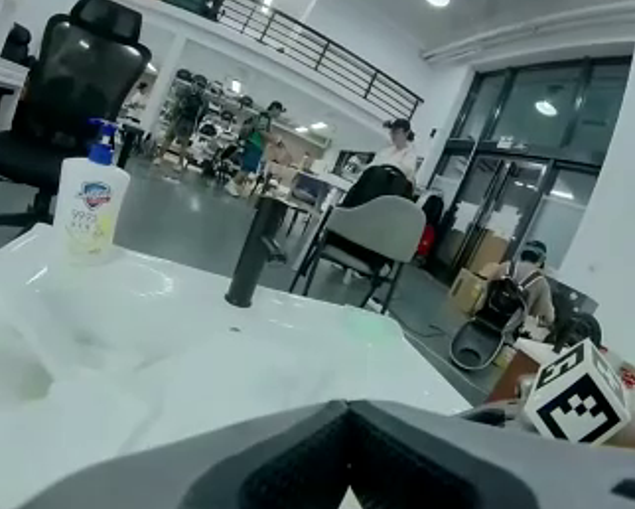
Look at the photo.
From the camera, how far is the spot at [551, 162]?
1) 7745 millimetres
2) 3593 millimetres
2
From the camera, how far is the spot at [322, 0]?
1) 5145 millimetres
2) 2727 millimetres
1
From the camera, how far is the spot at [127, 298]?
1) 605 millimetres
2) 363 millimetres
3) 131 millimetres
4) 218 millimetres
2
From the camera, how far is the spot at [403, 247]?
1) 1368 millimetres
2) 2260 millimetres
1
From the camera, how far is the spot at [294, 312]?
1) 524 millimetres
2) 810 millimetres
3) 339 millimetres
1
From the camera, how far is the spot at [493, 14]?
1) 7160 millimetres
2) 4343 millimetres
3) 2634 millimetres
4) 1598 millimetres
2
